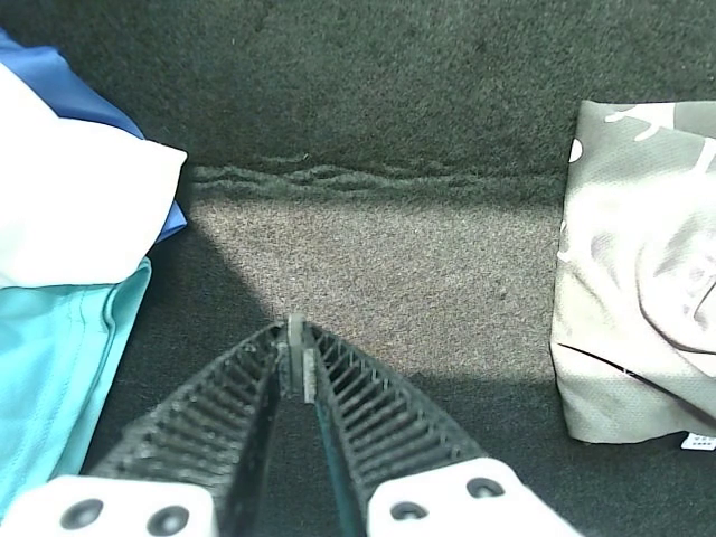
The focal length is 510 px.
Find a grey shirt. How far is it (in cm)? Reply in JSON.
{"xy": [638, 281], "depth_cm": 23.1}
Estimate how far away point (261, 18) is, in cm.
21.5
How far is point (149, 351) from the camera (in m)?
0.245
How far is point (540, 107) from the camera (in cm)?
22.1
